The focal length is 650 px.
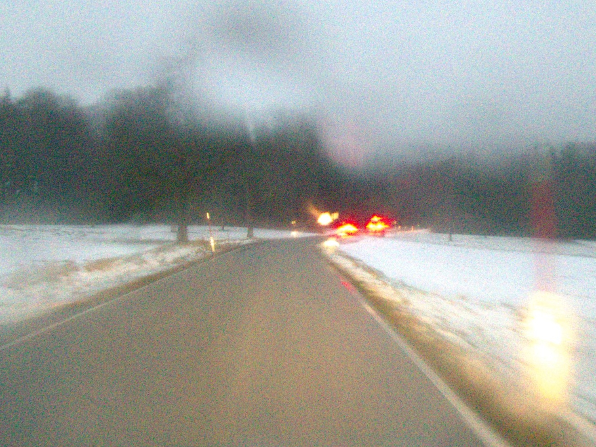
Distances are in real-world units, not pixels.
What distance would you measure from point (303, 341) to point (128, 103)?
128ft

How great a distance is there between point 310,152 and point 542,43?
50692 mm

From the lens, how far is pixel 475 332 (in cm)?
1136

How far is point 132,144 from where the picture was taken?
42307 mm

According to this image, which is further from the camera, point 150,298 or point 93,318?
point 150,298

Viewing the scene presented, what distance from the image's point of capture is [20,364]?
7.22m

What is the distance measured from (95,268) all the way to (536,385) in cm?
1785

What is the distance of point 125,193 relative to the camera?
41778 millimetres

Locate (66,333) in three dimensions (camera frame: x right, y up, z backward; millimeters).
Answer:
(-3312, -1501, -9319)

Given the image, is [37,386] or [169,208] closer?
[37,386]

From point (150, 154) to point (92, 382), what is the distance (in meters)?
41.5

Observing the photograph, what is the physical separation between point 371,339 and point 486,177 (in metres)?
3.39

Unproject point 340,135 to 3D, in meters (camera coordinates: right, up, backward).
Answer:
(3.62, 7.21, -56.34)

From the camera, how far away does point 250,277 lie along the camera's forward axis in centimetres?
1803

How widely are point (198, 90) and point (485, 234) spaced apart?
132ft

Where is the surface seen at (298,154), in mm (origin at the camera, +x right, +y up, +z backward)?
(41, 5674, -56636)

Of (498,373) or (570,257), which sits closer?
(570,257)

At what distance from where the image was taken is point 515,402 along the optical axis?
236 inches

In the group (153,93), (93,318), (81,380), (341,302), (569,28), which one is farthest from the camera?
(153,93)

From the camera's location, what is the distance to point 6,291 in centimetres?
1472

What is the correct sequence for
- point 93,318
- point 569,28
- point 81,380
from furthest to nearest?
point 93,318
point 81,380
point 569,28

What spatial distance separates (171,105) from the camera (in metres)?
43.6

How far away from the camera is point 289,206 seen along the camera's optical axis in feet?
186
